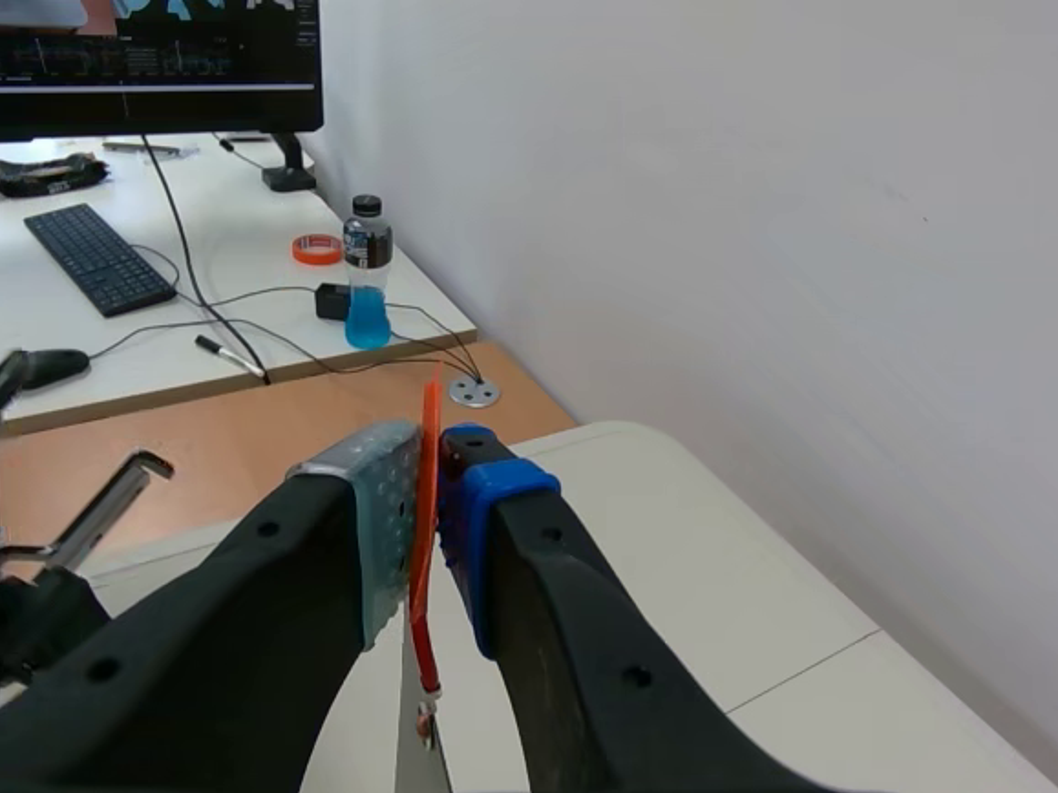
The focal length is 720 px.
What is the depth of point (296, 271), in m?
1.22
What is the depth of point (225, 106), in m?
1.22
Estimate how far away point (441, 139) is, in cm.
113.6
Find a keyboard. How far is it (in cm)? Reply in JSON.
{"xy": [110, 273], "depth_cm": 112.4}
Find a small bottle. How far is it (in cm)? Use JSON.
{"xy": [366, 232], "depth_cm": 95.8}
